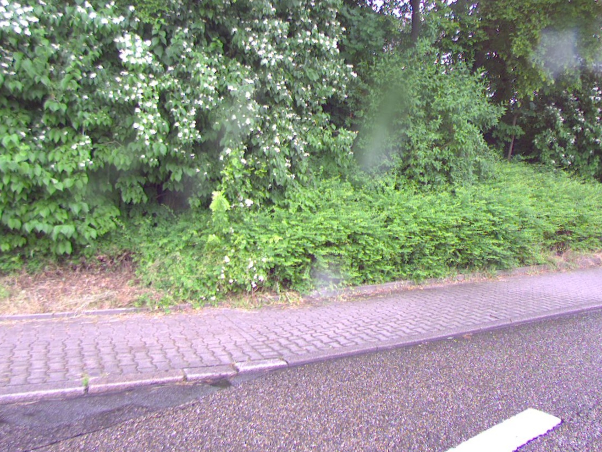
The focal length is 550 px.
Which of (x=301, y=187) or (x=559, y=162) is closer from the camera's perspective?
(x=301, y=187)

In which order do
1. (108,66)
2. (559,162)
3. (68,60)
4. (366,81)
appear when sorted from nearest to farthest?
1. (68,60)
2. (108,66)
3. (366,81)
4. (559,162)

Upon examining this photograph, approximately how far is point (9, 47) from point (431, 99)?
6929 millimetres

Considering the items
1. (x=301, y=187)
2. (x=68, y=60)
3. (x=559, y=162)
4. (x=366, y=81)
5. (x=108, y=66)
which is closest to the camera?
(x=68, y=60)

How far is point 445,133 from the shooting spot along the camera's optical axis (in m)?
9.60

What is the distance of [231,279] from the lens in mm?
6559

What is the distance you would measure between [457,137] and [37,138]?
6.48 metres

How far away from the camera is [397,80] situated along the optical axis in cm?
1024

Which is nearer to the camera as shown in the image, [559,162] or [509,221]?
[509,221]

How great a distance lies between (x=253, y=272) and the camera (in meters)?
6.65

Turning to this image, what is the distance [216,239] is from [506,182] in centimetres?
610

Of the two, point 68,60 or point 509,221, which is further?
point 509,221

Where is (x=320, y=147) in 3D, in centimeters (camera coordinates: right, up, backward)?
(30, 118, -855)

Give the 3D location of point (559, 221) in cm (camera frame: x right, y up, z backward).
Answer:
(492, 8, -1063)

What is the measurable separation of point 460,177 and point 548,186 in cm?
293

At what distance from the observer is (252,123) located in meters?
7.21

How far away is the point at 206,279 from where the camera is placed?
21.9 ft

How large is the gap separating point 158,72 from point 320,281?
3373mm

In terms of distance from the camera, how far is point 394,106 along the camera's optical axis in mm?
9190

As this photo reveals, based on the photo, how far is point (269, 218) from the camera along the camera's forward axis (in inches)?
291

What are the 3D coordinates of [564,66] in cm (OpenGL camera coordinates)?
(613, 357, -1280)

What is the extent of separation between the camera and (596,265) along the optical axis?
10.6 m

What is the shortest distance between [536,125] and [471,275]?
23.1ft
